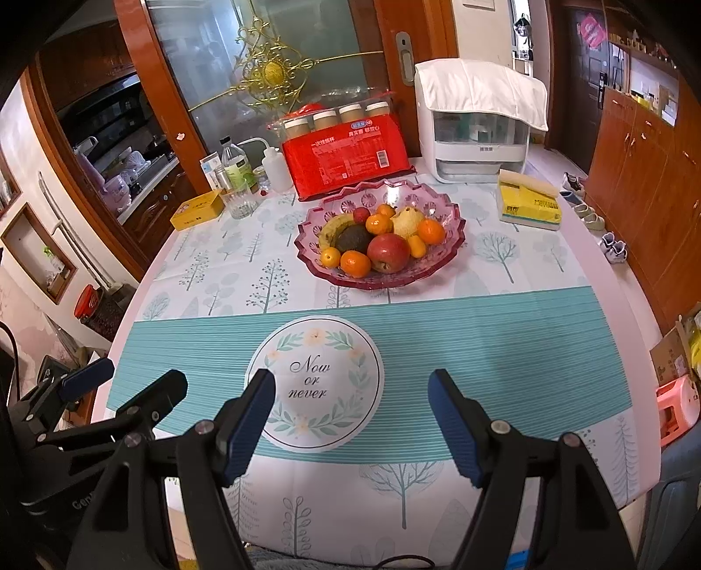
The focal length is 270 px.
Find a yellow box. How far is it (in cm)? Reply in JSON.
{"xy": [200, 208], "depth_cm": 66.3}
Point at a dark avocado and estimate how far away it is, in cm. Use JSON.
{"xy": [356, 238], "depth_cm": 42.5}
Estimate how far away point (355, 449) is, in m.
0.29
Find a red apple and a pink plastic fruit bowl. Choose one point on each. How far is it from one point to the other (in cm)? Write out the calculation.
Red apple: at (388, 250), depth ≈ 38.7 cm
Pink plastic fruit bowl: at (368, 194), depth ≈ 50.2 cm
Offset across the image ≈ 13.8 cm
Depth offset = 50.2 - 38.7 = 11.5 cm
Straight-line distance = sqrt(offset across the image^2 + depth offset^2) = sqrt(13.8^2 + 11.5^2) = 18.0 cm
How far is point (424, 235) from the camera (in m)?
0.40
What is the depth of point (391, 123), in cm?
52.9
